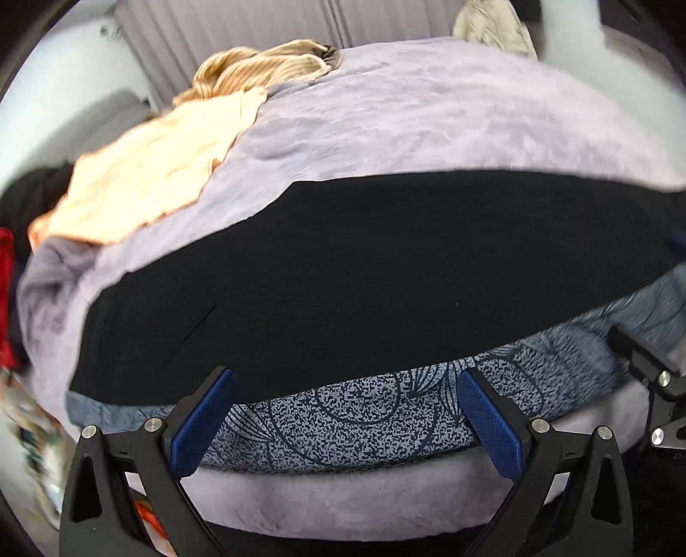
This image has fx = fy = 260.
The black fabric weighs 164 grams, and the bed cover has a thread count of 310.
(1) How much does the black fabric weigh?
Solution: The black fabric weighs 164 grams.
(2) Determine whether the cream garment located at (154, 172) or the grey-blue patterned cloth located at (352, 420) is closer to the camera.
Solution: Looks like the grey-blue patterned cloth.
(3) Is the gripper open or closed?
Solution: The gripper is open.
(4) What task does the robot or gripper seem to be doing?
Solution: Folding or handling laundry
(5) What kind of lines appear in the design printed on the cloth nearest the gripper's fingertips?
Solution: Dark curved lines and arcs
